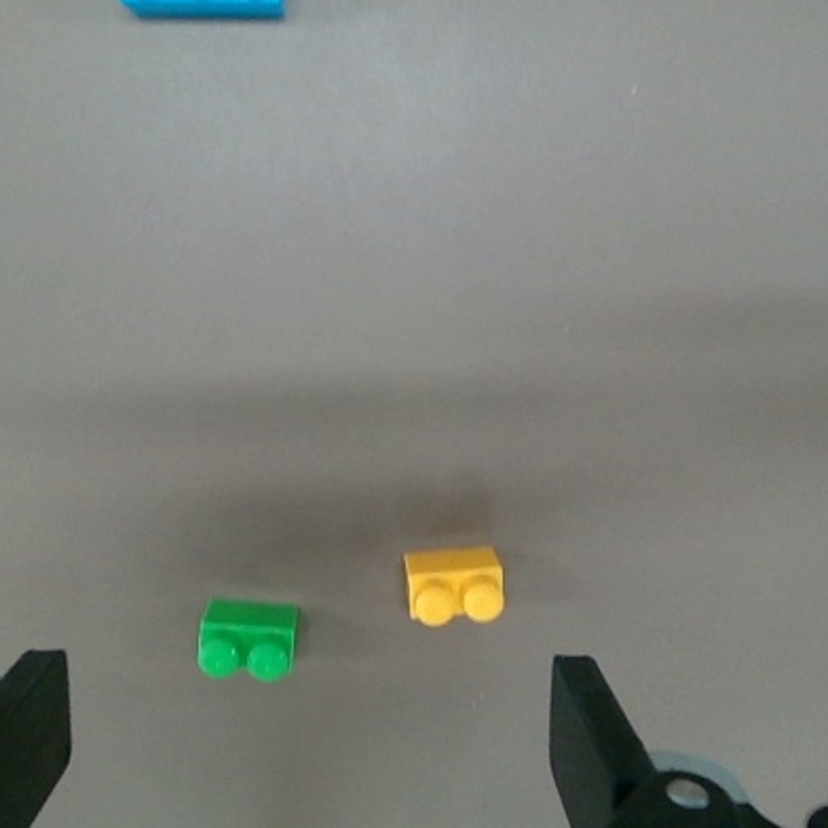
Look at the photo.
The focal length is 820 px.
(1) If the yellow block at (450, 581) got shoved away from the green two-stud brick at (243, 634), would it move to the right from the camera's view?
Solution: Yes.
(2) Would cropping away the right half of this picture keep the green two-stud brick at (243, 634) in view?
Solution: Yes.
